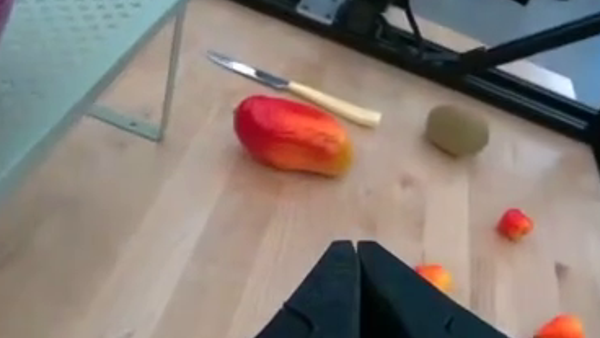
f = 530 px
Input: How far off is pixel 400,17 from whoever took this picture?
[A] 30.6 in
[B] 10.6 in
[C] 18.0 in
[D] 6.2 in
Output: [A] 30.6 in
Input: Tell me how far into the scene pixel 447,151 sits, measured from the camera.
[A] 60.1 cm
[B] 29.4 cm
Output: [A] 60.1 cm
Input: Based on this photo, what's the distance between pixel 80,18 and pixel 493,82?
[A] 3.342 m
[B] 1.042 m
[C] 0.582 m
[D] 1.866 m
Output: [C] 0.582 m
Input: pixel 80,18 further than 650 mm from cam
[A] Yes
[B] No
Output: [B] No
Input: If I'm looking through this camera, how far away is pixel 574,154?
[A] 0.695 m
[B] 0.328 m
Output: [A] 0.695 m
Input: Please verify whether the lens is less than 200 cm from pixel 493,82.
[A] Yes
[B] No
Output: [A] Yes
